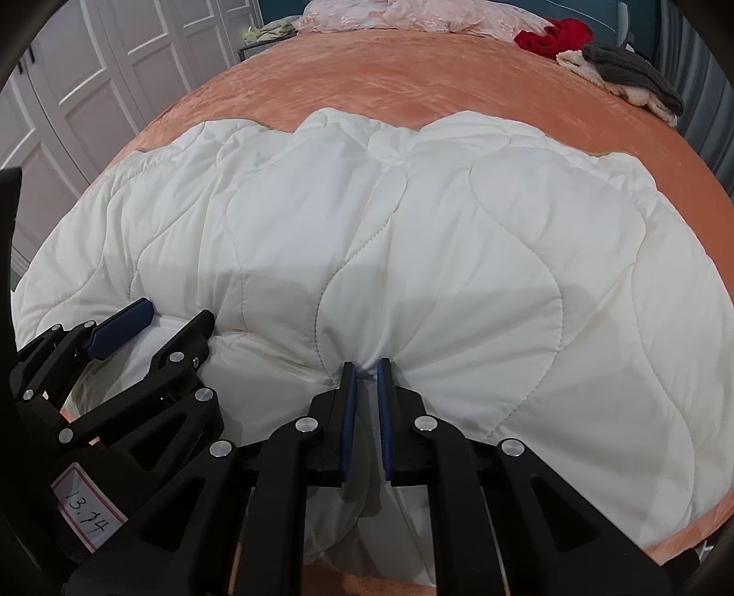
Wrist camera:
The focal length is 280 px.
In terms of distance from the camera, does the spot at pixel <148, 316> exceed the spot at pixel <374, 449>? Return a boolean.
true
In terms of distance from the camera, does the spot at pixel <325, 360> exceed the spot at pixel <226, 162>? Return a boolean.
false
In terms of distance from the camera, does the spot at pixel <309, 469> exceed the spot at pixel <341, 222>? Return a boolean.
false
